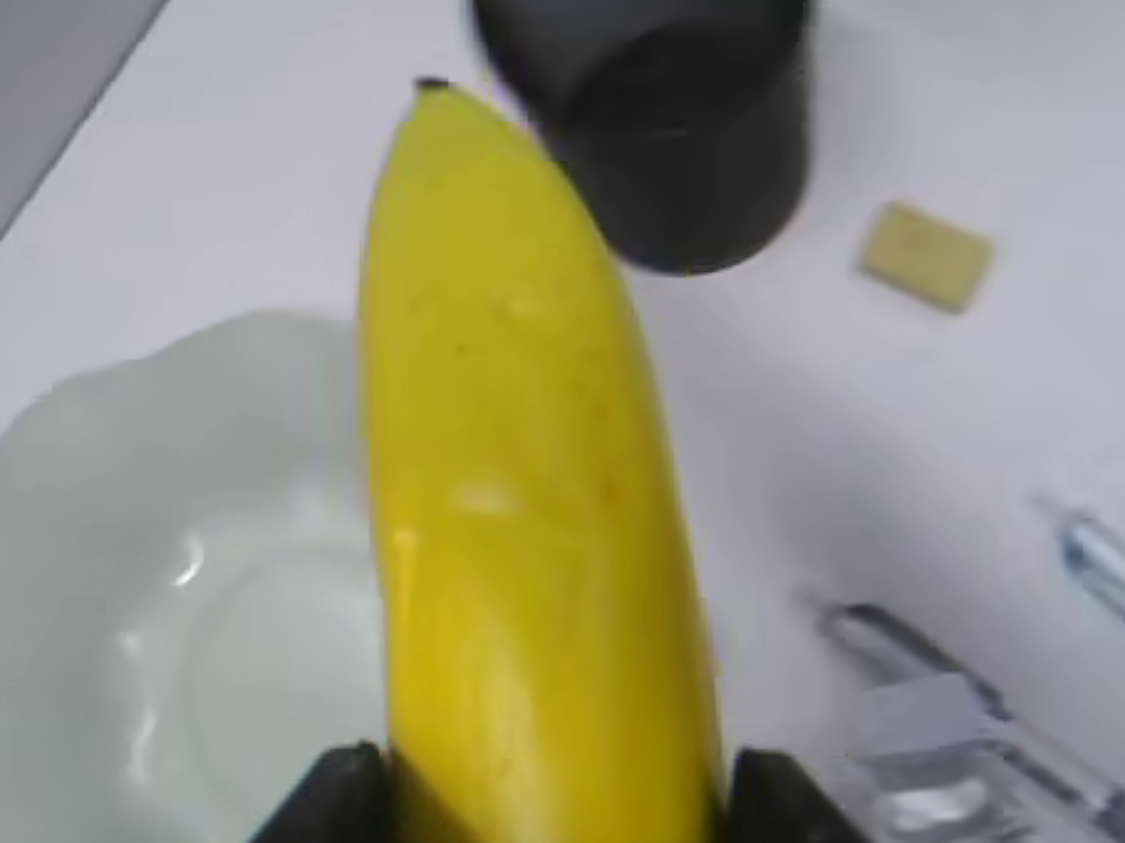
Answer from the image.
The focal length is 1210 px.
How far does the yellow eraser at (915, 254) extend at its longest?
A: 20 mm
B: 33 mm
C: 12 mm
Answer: B
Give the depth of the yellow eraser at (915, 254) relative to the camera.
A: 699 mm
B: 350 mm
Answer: B
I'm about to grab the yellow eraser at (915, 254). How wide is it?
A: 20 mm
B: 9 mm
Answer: A
